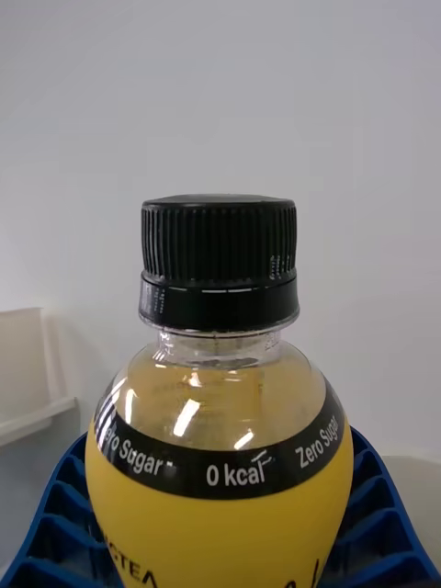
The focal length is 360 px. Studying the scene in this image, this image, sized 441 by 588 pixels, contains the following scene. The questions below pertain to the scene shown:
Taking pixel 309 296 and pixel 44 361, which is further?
pixel 44 361

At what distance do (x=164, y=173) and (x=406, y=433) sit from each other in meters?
0.436

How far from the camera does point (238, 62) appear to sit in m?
0.404

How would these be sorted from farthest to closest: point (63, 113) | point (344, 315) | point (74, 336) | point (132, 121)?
1. point (74, 336)
2. point (63, 113)
3. point (132, 121)
4. point (344, 315)

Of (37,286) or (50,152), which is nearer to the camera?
(50,152)

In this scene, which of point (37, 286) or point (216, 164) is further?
point (37, 286)

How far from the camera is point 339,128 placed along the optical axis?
35.8 centimetres

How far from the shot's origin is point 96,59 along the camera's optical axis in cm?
52.8

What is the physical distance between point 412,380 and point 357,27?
1.130 feet

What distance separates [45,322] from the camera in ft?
2.505

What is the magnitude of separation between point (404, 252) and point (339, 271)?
6.6 cm

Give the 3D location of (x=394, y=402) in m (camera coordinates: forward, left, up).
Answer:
(0.379, -0.186, -0.115)

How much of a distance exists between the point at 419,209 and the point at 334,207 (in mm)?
79

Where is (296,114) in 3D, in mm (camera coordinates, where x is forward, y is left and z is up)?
(380, -82, 192)

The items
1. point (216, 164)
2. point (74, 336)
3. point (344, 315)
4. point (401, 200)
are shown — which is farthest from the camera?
point (74, 336)

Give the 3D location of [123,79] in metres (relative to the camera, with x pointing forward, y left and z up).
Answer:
(0.506, 0.136, 0.305)

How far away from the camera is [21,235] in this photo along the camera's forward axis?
75.7 cm

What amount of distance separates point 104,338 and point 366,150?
0.536 m

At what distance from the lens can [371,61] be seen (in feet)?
1.081

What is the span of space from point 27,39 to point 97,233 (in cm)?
35.0

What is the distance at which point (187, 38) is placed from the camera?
1.424 feet

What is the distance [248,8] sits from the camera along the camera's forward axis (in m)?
0.385

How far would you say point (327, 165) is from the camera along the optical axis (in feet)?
1.220
